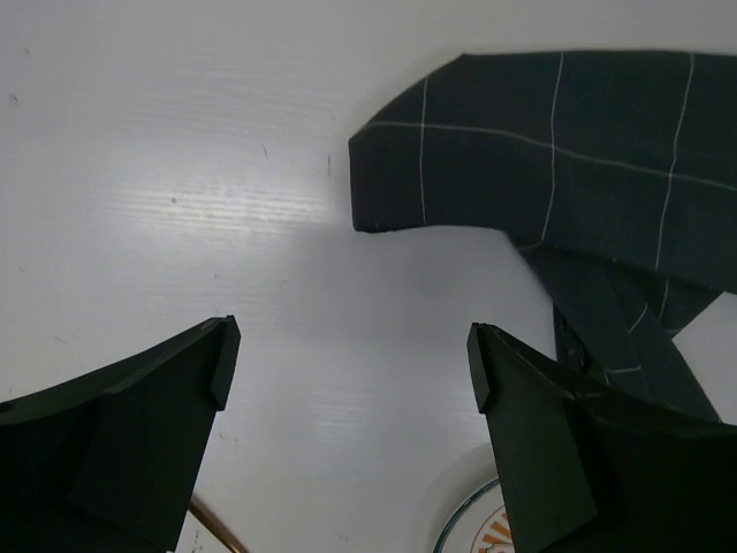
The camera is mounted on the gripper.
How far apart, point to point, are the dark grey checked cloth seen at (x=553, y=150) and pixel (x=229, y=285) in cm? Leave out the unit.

24.0

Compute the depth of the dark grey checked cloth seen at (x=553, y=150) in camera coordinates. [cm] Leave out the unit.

29.5

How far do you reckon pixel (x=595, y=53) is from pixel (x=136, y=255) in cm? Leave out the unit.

34.6

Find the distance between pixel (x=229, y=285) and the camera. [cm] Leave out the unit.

32.6

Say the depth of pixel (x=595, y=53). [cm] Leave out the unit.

30.3

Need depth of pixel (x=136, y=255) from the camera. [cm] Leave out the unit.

31.9

